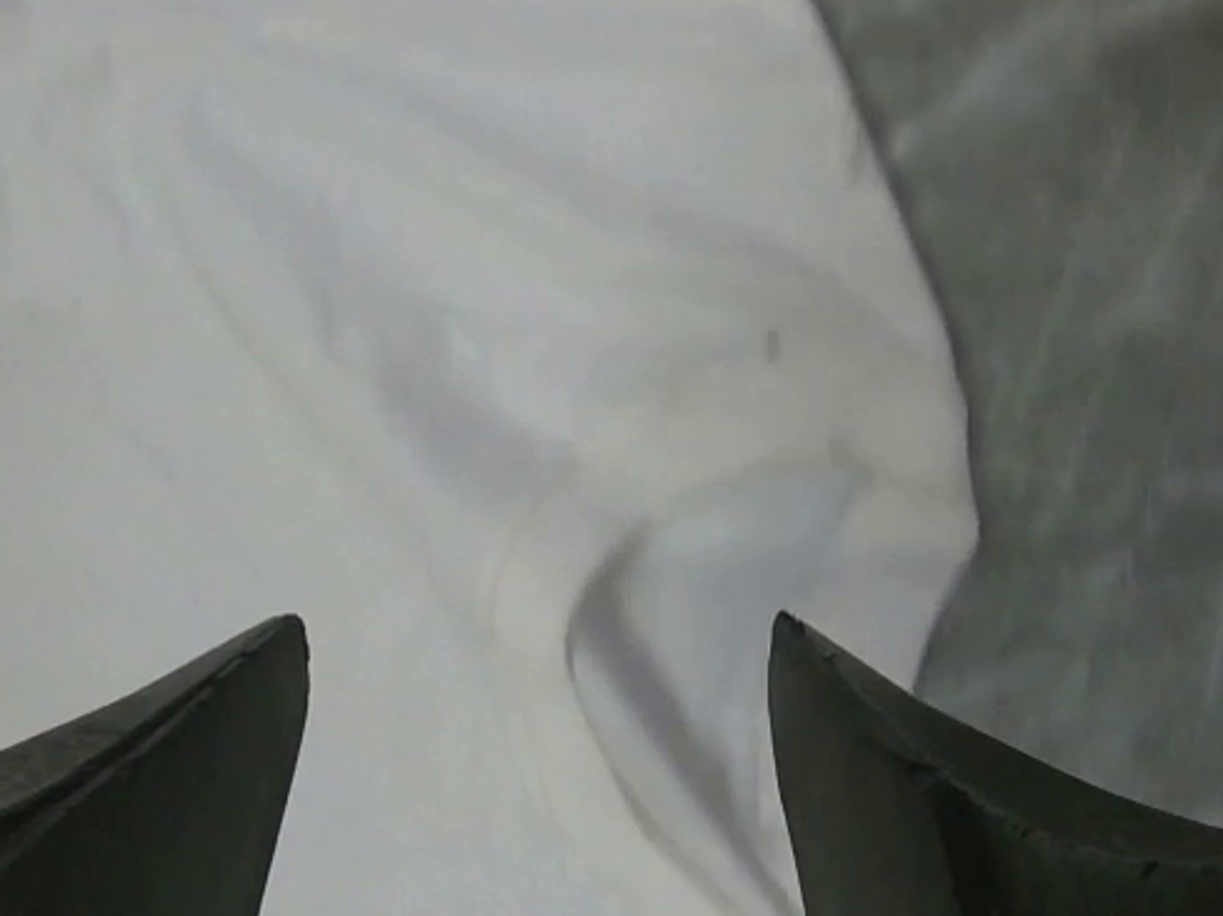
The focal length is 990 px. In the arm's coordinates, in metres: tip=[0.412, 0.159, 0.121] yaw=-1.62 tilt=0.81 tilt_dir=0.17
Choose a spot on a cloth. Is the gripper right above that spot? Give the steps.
Cloth: at (433, 289)
Spot straight below the gripper: (644, 556)
Offset right in the picture ≈ -0.055 m
Offset up in the picture ≈ 0.068 m
Picture right, in the arm's axes = (cos(yaw), sin(yaw)) = (cos(-1.62), sin(-1.62)) = (-0.049, -0.999)
Picture up, in the arm's axes = (-sin(yaw), cos(yaw)) = (0.999, -0.049)
Move = offset right × picture right + offset up × picture up = -0.055 × (-0.049, -0.999) + 0.068 × (0.999, -0.049) = (0.071, 0.052) m
Target = tip + move = (0.412, 0.159) + (0.071, 0.052) = (0.483, 0.211) m
Length of the move = √(0.071² + 0.052²) = 0.088 m
Lined up (within 0.02 m)? 0.088 ≥ 0.02, so no
